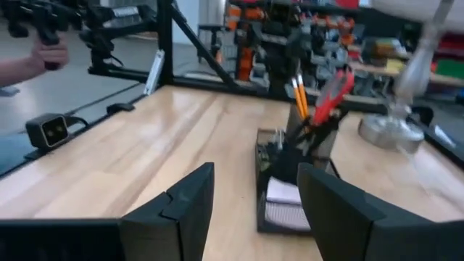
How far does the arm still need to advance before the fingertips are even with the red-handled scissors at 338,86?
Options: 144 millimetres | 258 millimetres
258 millimetres
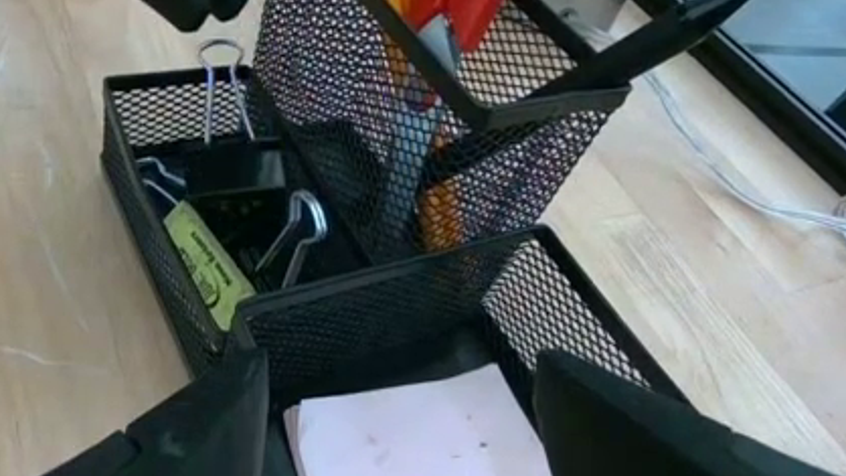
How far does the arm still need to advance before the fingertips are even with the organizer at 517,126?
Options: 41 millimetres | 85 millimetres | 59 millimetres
59 millimetres
